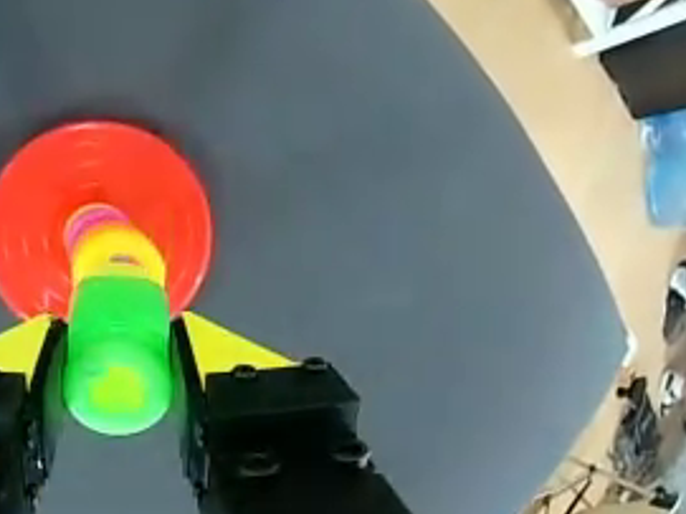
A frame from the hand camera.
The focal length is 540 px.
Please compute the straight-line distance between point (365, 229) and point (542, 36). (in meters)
Roughly 1.382 meters.

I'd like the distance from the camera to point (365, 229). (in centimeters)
The depth is 47.4 centimeters.

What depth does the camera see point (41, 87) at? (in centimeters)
About 33.7 centimeters.

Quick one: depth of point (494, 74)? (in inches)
Point (494, 74) sits about 57.0 inches away.

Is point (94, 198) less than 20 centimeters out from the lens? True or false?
False

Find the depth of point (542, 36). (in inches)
The depth is 60.2 inches.

